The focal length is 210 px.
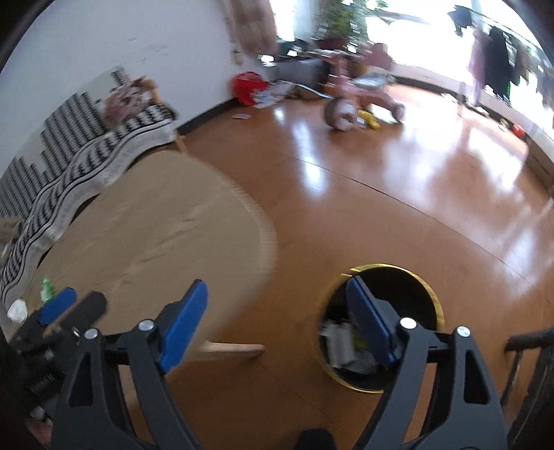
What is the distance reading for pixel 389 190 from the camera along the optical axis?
836 mm

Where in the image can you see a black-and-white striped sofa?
(69, 166)

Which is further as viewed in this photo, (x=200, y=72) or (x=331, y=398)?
(x=200, y=72)

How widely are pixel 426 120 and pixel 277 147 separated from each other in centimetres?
126.1

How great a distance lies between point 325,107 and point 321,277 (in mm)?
1017

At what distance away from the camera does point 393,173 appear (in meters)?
0.898

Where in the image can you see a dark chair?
(530, 346)

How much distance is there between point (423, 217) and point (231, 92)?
2.035m

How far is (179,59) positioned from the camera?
1262 mm

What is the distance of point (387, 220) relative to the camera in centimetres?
74.0

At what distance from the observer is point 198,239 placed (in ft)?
0.823

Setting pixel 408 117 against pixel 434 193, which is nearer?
pixel 434 193

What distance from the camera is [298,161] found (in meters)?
1.071

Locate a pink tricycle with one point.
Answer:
(360, 100)

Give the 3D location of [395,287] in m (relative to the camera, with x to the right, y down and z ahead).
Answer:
(0.252, 0.129, 0.393)

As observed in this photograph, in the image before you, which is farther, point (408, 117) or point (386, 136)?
point (408, 117)

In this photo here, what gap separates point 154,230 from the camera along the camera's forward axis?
0.279 meters

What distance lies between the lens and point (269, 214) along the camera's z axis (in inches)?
34.22

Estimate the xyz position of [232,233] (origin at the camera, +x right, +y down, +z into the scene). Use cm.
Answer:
(-5.4, 0.7, 24.7)

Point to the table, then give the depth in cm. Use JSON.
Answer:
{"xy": [156, 235], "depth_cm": 27.1}

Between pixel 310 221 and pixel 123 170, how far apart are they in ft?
3.053

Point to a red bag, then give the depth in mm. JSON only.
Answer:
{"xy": [248, 87], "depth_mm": 1729}
